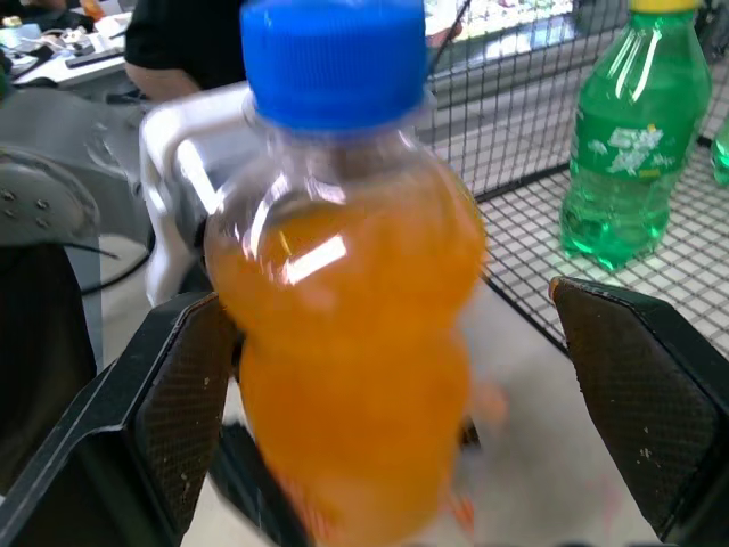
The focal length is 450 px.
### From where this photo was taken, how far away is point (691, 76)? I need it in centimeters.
About 22.9 cm

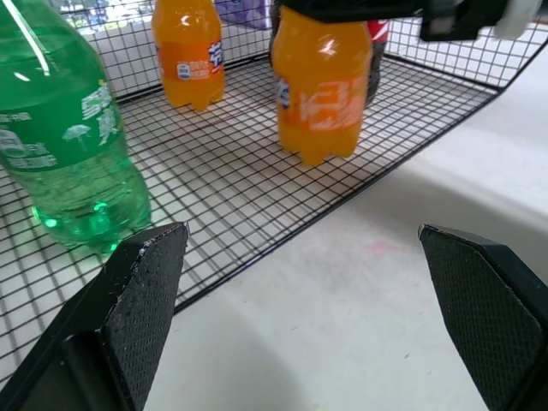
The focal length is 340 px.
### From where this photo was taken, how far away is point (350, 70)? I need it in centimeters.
About 22.7 cm

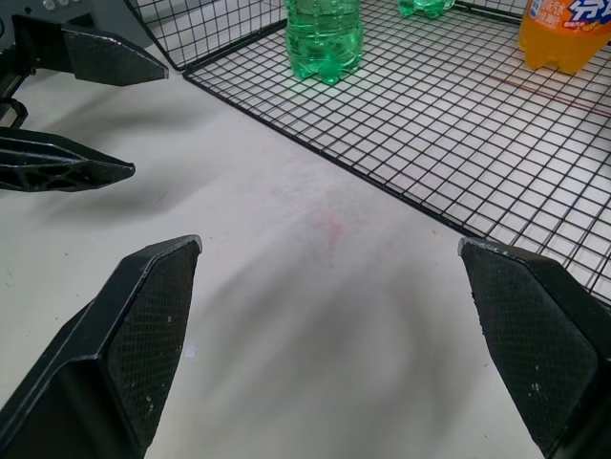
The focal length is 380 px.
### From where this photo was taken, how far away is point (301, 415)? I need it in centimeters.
About 14.9 cm

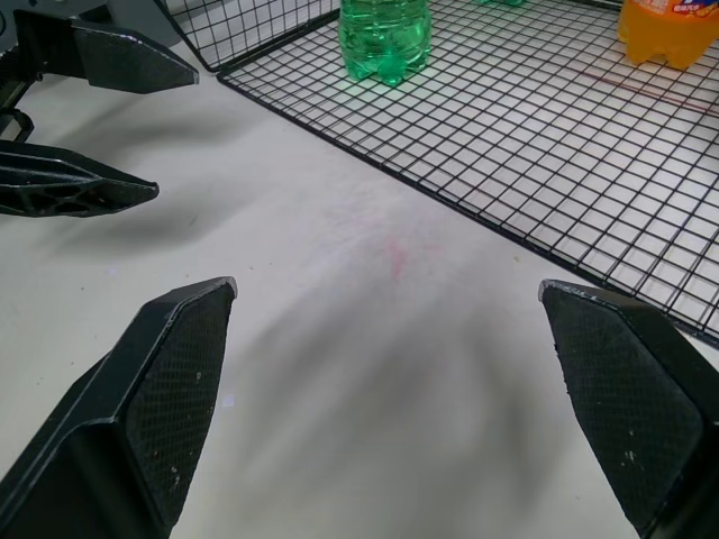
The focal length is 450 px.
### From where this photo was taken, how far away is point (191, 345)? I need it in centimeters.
About 7.8 cm

